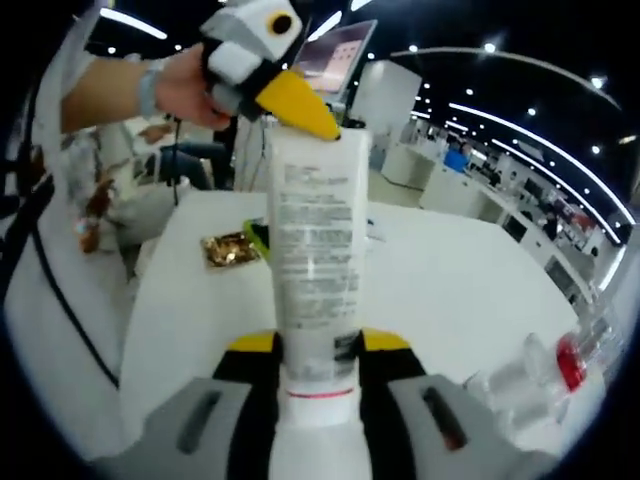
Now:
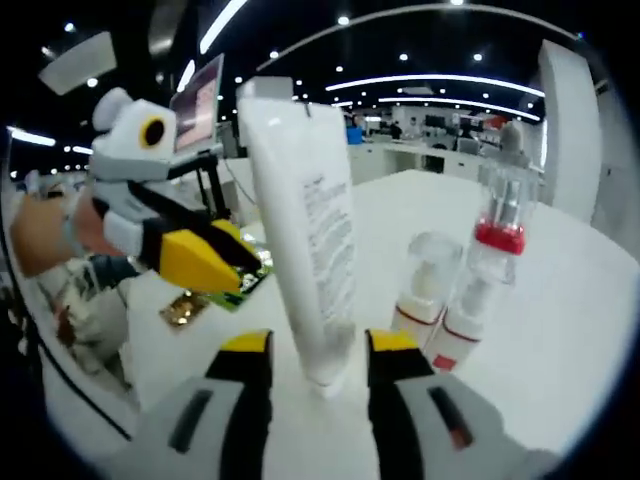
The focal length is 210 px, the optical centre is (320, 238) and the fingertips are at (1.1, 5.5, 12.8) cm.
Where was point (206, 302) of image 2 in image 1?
[257, 256]
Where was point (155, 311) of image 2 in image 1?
[198, 235]
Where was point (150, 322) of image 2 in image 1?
[186, 244]
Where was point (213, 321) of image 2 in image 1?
[252, 282]
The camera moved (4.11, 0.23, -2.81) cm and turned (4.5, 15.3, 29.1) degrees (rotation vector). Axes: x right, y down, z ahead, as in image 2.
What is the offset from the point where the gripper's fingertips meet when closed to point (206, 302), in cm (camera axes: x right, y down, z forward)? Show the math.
Match in image 1: (257, 256)
Lens distortion: too large to triangulate
Estimated depth ~ 23.8 cm
Right of the camera ~ -15.0 cm
Down from the camera ~ 8.4 cm
Offset = (right, down, depth) - fingertips = (-15.0, 8.4, 23.8) - (1.1, 5.5, 12.8) = (-16.1, 2.9, 11.0) cm
If I closed now, would that point be between the fingertips? no
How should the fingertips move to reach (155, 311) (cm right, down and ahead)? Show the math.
Match in image 1: (198, 235)
Lens distortion: too large to triangulate
Estimated depth ~ 21.7 cm
Right of the camera ~ -23.6 cm
Down from the camera ~ 10.4 cm
Offset = (right, down, depth) - fingertips = (-23.6, 10.4, 21.7) - (1.1, 5.5, 12.8) = (-24.7, 4.9, 8.9) cm
If I closed now, would that point be between the fingertips? no
